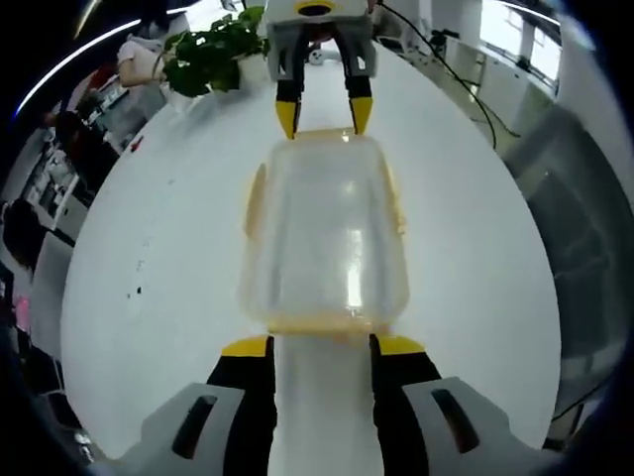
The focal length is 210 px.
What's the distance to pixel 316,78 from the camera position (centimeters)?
46 cm.

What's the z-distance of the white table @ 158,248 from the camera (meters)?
0.25 m.

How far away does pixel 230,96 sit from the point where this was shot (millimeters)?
488 mm.

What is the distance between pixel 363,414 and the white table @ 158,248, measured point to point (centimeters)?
33 cm.

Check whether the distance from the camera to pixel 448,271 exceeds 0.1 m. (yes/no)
Yes.

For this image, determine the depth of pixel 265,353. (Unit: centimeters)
9 cm.

